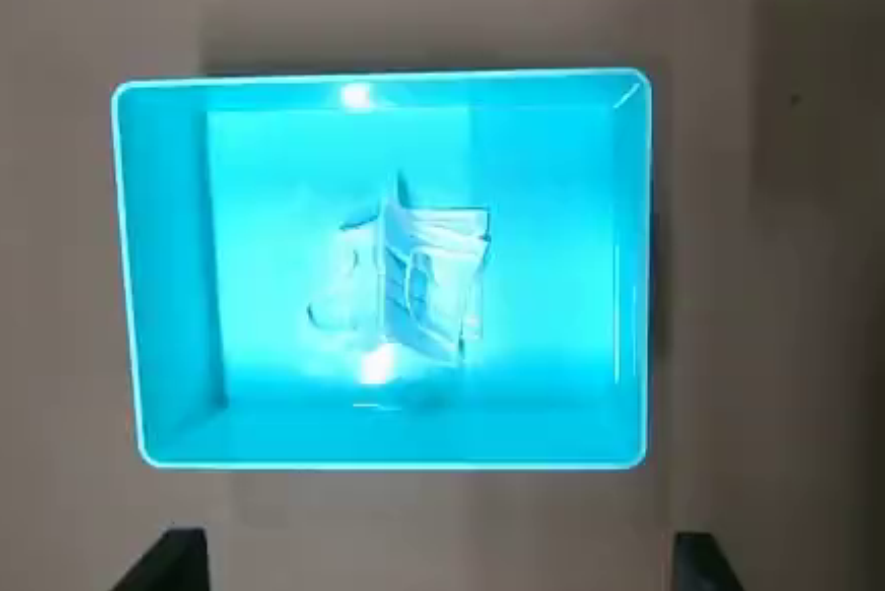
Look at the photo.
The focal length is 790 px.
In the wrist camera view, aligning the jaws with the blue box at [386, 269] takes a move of 2.8 in left and 0.5 in up.
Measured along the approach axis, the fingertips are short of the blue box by 16.2 in.
